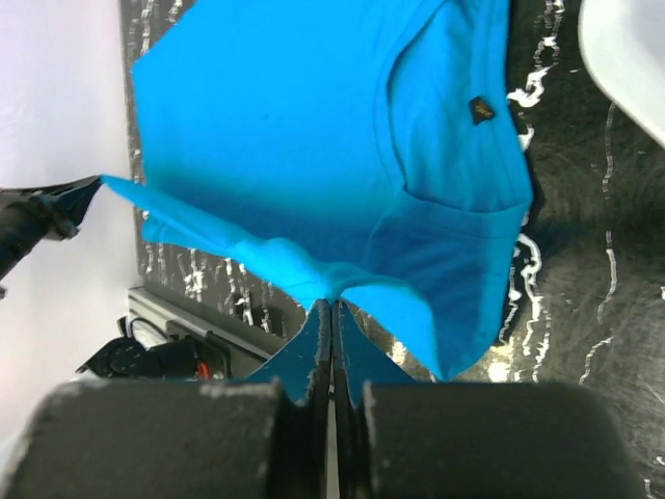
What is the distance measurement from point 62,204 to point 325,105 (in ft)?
1.33

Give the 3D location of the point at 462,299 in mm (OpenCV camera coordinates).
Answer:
(89, 32, 287)

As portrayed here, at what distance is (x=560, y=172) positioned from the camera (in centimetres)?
24.1

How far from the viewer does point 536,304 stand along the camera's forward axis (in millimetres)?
260

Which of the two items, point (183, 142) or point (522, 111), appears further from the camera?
point (183, 142)

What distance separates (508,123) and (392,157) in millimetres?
91

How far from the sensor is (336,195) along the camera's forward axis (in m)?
0.37

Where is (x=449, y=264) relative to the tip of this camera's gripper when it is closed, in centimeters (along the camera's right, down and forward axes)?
(8.4, -1.2, 14.6)

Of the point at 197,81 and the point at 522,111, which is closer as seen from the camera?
the point at 522,111

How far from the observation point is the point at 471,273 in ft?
0.94

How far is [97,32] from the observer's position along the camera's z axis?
73.6cm

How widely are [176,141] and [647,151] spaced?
56.5 centimetres

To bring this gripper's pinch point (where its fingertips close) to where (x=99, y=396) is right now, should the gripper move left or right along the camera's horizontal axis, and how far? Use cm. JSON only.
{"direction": "left", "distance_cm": 1.8}

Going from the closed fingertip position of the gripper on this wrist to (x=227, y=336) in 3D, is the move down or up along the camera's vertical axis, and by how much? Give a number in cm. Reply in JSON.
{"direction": "down", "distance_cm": 9.4}

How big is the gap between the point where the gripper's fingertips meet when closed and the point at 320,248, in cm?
25.0

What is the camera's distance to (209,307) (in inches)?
23.13

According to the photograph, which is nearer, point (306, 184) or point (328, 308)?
point (328, 308)

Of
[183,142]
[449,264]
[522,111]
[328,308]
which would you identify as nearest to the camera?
[328,308]

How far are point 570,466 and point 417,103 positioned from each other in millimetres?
299

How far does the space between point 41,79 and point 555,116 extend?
0.81 meters

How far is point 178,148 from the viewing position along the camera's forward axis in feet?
1.94

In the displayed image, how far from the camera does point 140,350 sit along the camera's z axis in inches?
21.53

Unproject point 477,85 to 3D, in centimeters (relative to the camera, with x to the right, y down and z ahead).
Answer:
(9.3, -11.1, 26.6)

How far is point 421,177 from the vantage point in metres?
0.30

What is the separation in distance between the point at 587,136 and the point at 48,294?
85.9cm

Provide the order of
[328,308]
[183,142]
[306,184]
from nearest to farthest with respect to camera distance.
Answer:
[328,308], [306,184], [183,142]

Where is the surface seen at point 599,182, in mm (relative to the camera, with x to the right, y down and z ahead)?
(148, -40, 227)
